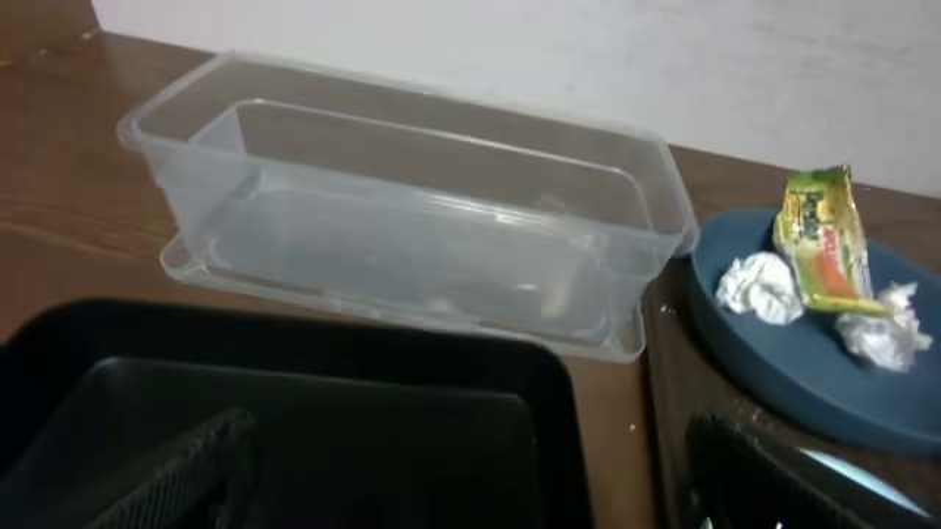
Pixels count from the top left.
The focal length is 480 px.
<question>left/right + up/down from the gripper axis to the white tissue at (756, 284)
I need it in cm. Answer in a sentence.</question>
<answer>The alignment correction needed for the white tissue at (756, 284) in the gripper frame is 20.6 centimeters to the right and 9.2 centimeters down.</answer>
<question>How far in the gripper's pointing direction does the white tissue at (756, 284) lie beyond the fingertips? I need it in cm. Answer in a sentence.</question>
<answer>To be level with the white tissue at (756, 284), the gripper must still advance 23.4 centimeters.</answer>
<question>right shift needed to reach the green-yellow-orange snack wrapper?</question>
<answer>Yes.</answer>
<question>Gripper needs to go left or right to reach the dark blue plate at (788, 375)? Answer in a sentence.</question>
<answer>To reach the dark blue plate, the hand has to go right.</answer>
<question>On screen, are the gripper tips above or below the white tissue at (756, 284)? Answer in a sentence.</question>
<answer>In the photo, the gripper tips are below the white tissue at (756, 284).</answer>
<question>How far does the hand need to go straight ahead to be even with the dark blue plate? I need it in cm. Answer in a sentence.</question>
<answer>The remaining forward travel before the fingers are even with the dark blue plate is 14.3 centimeters.</answer>
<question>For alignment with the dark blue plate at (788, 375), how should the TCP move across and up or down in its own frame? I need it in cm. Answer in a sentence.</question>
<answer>The sideways and vertical offset from the gripper's axis to the dark blue plate at (788, 375) is 17.8 centimeters to the right and 10.1 centimeters down.</answer>
